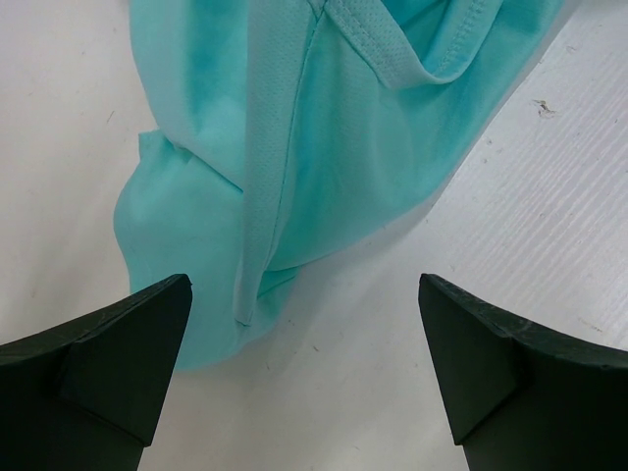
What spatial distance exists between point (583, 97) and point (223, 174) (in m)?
0.179

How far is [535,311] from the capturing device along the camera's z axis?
0.174 metres

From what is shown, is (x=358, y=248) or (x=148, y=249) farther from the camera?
(x=148, y=249)

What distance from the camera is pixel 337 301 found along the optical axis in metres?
0.208

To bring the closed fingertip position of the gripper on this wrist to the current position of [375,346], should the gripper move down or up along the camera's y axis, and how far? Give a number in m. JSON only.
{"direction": "down", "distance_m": 0.038}

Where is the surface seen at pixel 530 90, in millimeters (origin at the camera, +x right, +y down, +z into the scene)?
(102, -72, 182)

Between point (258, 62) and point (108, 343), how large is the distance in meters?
0.099

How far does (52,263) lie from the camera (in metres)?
0.291

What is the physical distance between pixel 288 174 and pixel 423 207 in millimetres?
82

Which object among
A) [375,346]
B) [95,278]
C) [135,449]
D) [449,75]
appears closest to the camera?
[135,449]

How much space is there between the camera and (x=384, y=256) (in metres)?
0.201

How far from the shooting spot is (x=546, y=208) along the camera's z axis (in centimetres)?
17.6

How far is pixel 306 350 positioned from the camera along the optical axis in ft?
0.694

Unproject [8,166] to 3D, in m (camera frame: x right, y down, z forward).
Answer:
(-0.260, -0.063, 0.320)

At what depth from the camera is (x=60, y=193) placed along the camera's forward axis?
294mm

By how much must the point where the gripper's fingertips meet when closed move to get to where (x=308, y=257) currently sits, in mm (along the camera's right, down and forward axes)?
(2, -8, 43)

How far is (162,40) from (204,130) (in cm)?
5.6

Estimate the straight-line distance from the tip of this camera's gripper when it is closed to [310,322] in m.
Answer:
0.069

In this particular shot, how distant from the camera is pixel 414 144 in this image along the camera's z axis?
0.589 feet

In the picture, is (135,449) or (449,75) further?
(449,75)

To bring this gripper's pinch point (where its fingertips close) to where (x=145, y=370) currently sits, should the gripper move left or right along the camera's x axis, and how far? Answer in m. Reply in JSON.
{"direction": "left", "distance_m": 0.045}

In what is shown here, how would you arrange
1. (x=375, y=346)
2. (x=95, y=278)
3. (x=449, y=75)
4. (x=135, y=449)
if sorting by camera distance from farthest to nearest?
(x=95, y=278) > (x=375, y=346) > (x=449, y=75) > (x=135, y=449)

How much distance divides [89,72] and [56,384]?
297 millimetres

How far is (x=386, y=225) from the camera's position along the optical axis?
20.2 cm

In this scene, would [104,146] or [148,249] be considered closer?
[148,249]

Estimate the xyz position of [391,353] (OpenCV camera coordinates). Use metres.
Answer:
(0.038, 0.057, 0.195)
